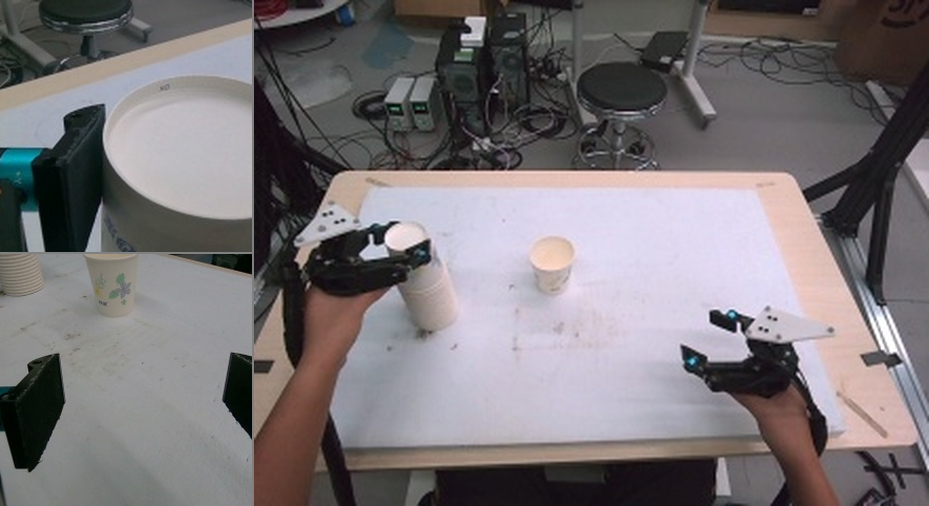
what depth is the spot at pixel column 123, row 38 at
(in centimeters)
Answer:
approx. 191.8 cm
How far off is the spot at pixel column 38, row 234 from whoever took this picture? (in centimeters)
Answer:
approx. 26.9 cm
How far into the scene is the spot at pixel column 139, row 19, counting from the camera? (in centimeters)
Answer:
approx. 207.8 cm
